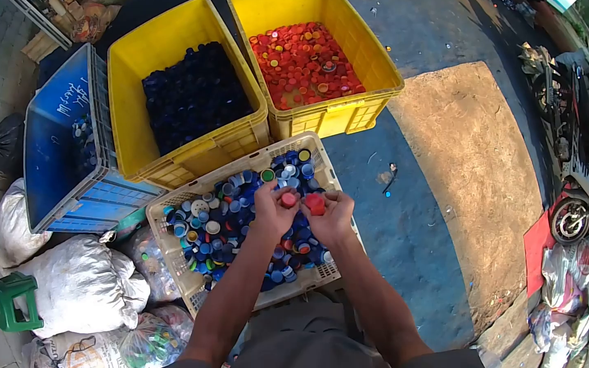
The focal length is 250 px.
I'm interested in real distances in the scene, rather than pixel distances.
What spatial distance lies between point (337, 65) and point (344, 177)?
634 millimetres

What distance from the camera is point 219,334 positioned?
32.1 cm

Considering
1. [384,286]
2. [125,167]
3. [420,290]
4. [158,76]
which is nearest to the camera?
[384,286]

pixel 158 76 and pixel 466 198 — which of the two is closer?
pixel 158 76

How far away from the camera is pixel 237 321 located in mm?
355

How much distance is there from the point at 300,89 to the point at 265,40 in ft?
1.018

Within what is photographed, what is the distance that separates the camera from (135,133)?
675 millimetres

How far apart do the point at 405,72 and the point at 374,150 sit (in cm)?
75.0

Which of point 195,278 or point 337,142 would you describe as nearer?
point 195,278

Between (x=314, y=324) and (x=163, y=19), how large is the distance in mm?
1044

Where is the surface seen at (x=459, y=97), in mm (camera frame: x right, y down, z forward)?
(1332, -718, 1605)

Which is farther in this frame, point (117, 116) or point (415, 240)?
point (415, 240)

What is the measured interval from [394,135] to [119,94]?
4.837 ft

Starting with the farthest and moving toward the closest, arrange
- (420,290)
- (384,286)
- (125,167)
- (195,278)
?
(420,290) > (195,278) > (125,167) > (384,286)

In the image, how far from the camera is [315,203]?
54.2 centimetres

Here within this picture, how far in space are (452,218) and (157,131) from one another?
1.692 metres

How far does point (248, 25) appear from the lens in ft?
3.141

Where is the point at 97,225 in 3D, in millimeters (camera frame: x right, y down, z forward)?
(-747, 143, 733)

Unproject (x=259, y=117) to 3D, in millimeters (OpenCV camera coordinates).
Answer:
(-82, -162, 595)

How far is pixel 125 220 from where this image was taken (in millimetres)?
1139

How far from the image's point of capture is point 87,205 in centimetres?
58.0

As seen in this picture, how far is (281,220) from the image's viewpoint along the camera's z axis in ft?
1.541

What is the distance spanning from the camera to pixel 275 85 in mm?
991
